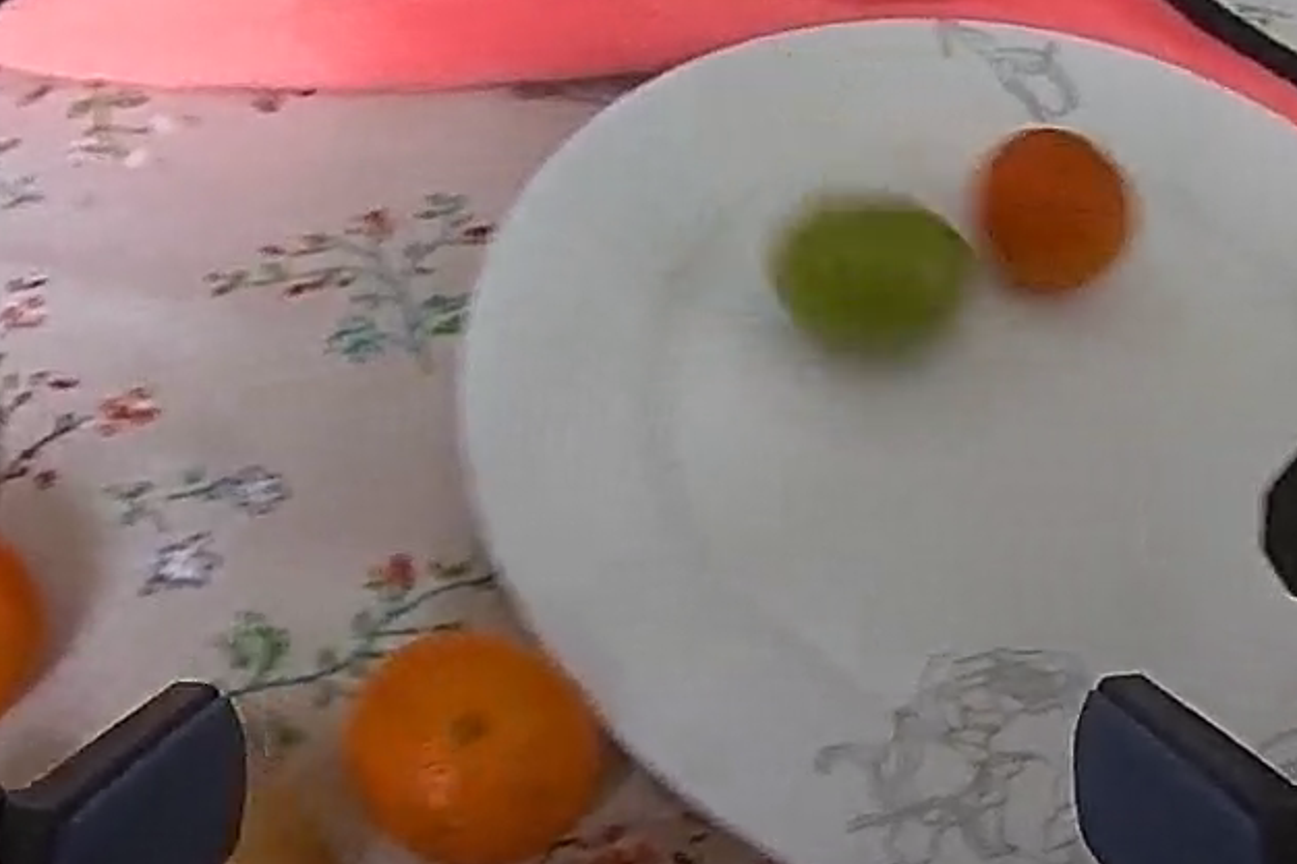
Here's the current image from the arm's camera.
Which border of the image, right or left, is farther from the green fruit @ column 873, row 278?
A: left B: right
A: left
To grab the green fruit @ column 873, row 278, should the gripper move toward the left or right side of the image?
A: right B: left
A: right
